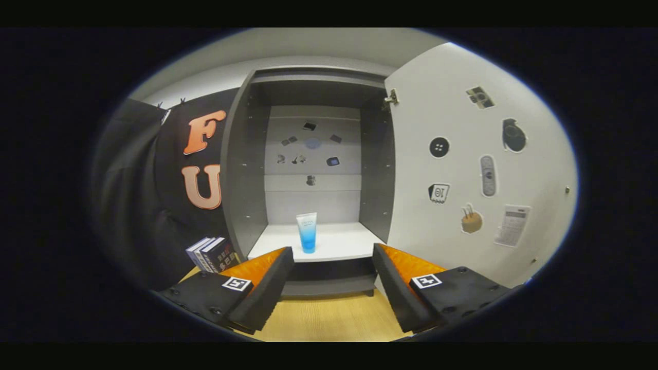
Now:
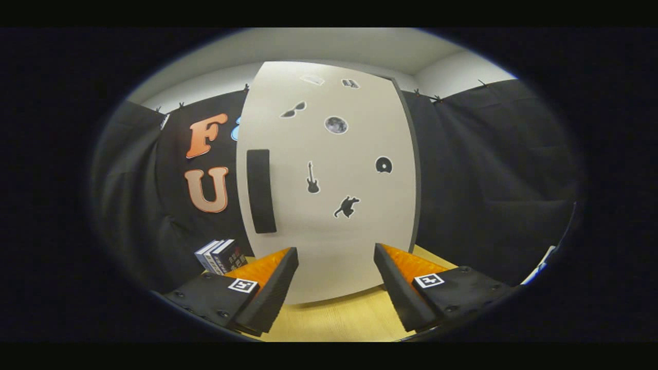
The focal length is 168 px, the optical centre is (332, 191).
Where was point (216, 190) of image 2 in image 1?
[211, 187]
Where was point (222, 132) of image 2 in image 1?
[219, 129]
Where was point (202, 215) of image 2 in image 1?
[198, 211]
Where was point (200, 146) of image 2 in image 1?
[198, 143]
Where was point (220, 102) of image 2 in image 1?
[220, 98]
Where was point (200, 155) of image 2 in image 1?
[197, 152]
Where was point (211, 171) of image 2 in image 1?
[206, 168]
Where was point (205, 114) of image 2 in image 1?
[204, 110]
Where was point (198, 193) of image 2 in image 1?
[194, 189]
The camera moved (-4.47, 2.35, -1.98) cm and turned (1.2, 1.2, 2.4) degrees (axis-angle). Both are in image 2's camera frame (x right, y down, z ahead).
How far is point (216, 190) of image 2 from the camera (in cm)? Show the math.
Match in image 1: (211, 187)
Lens distortion: too large to triangulate
Depth ≈ 69.9 cm
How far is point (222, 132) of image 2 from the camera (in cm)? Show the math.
Match in image 1: (219, 129)
Lens distortion: too large to triangulate
Depth ≈ 71.1 cm
